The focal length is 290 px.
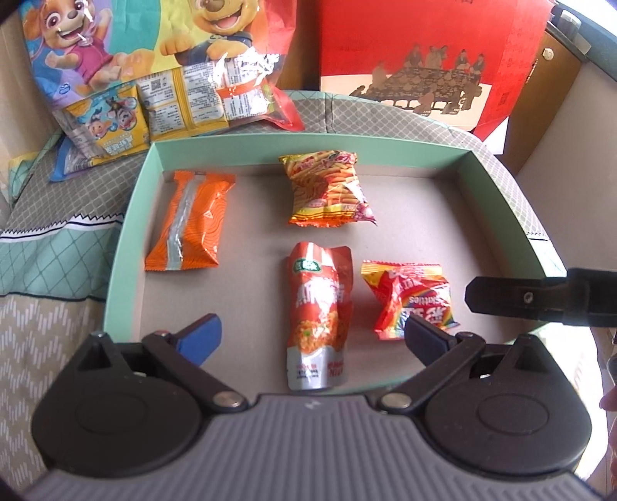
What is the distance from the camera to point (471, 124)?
0.504 m

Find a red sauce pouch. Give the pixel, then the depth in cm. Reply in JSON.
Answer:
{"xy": [318, 312], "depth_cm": 21.4}

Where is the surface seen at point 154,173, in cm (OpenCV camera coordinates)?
(-15.8, -7.5, 25.2)

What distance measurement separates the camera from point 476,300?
0.442ft

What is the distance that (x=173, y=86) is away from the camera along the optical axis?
0.877ft

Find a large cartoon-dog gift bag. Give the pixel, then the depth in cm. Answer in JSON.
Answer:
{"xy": [154, 58], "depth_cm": 23.7}

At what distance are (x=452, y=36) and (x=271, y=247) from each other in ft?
1.455

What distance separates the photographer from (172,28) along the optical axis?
0.229m

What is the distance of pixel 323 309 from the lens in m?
0.217

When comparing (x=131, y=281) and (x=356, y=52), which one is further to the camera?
(x=356, y=52)

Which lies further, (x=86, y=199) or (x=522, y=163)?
(x=522, y=163)

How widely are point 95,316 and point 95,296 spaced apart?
0.018 meters

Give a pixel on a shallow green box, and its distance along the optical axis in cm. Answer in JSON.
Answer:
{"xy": [309, 141], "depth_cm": 28.2}

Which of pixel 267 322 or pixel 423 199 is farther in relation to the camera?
pixel 423 199

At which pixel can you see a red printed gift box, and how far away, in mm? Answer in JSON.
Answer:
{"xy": [424, 50], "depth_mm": 358}

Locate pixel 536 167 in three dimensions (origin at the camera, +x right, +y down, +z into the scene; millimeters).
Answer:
(1055, -378, 999)

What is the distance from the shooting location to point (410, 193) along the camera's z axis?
326 millimetres

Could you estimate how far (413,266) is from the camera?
231mm

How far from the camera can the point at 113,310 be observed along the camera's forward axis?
0.523 ft

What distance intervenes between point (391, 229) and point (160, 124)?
0.993 feet

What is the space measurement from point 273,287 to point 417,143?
9.00 inches

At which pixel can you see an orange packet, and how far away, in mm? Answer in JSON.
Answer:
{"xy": [189, 222], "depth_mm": 237}
